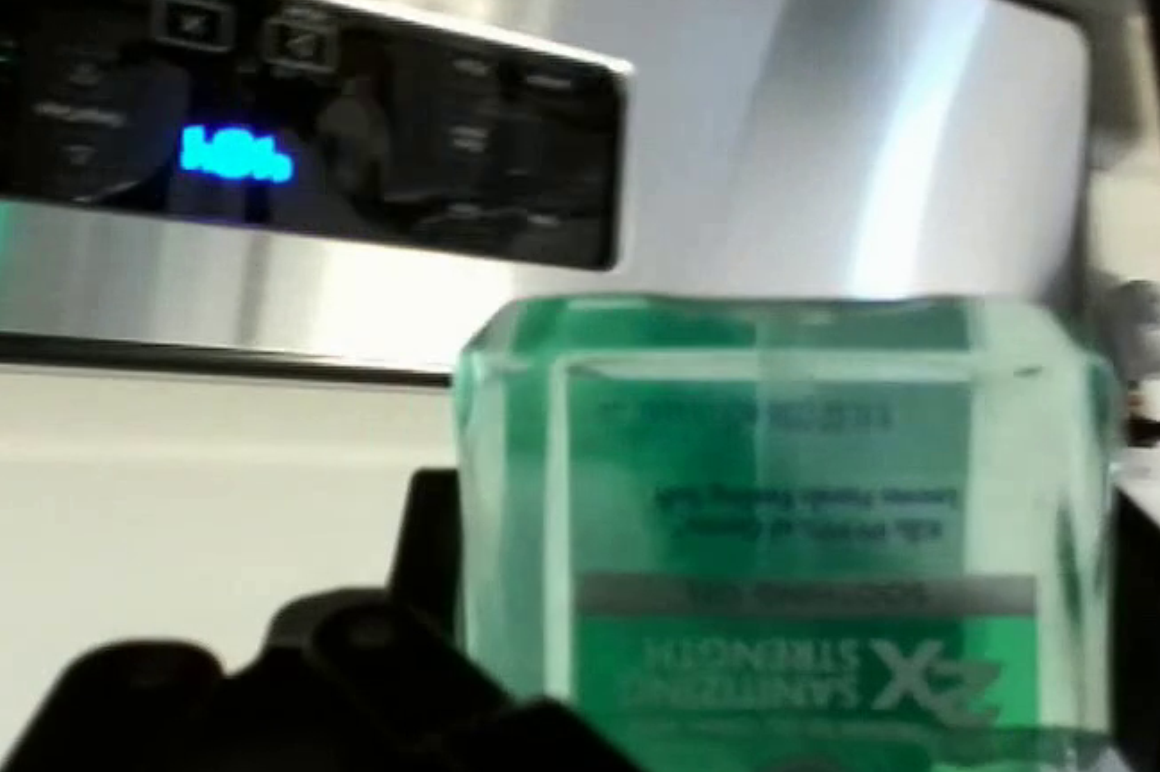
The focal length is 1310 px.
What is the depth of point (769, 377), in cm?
13.2
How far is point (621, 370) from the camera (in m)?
0.133
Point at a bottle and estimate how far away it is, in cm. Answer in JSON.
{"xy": [789, 483], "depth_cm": 12.9}
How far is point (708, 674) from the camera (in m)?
0.126
